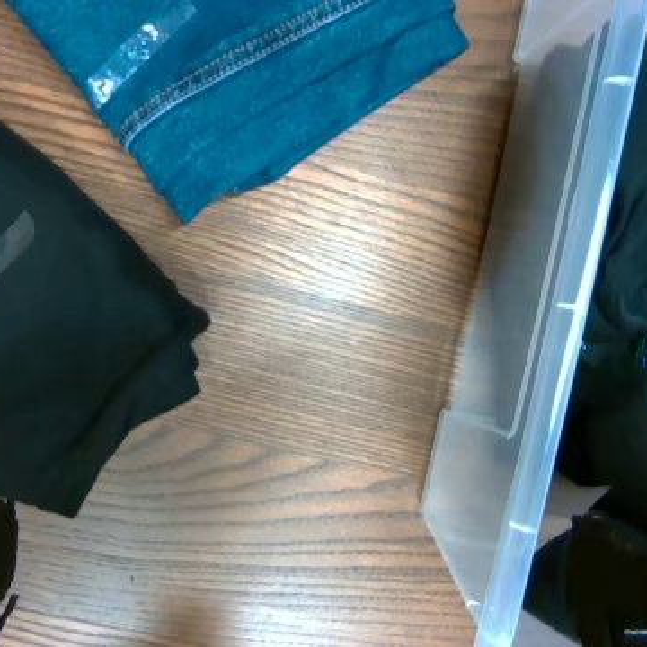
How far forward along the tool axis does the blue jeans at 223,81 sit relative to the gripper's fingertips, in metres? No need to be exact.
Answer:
0.23 m.
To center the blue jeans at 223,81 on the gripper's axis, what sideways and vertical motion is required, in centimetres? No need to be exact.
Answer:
Left 3 cm / up 5 cm.
